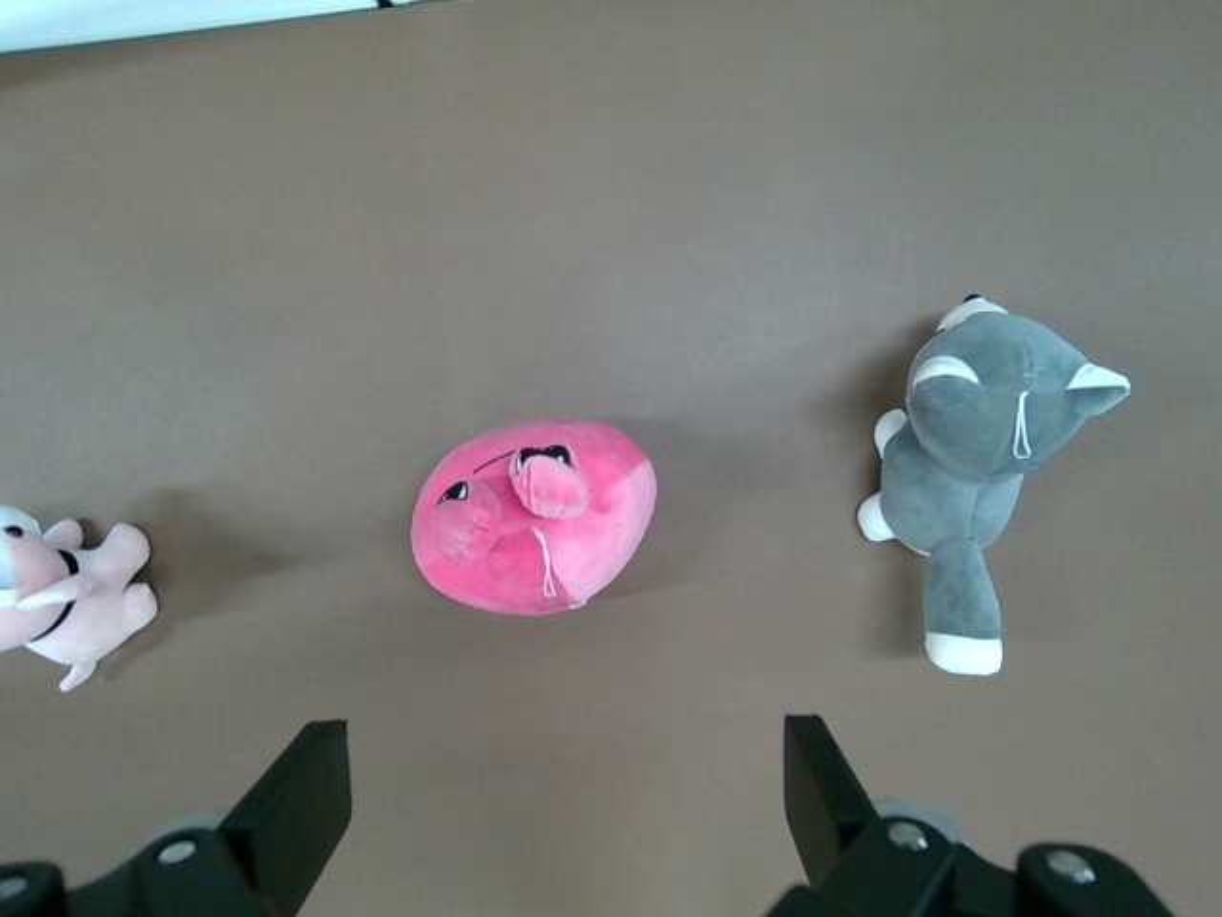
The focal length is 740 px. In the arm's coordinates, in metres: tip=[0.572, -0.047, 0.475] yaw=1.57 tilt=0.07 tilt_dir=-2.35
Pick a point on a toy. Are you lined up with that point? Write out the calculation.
Toy: pixel (531, 514)
Spot straight below the gripper: (622, 512)
Gap right in the image: about -0.057 m
Gap up in the image: about 0.005 m
Image right, in the arm's axes = (cos(yaw), sin(yaw)) = (cos(1.57), sin(1.57)) = (0.001, 1.000)
Image up, in the arm's axes = (-sin(yaw), cos(yaw)) = (-1.000, 0.001)
Move = gap right * image right + gap up * image up = -0.057 * (0.001, 1.000) + 0.005 * (-1.000, 0.001) = (-0.005, -0.057) m
New position = tip + move = (0.572, -0.047) + (-0.005, -0.057) = (0.567, -0.104) m
Length of the move = sqrt((-0.005)^2 + (-0.057)^2) = 0.057 m
Lined up (within 0.02 m)? 0.057 >= 0.02, so no
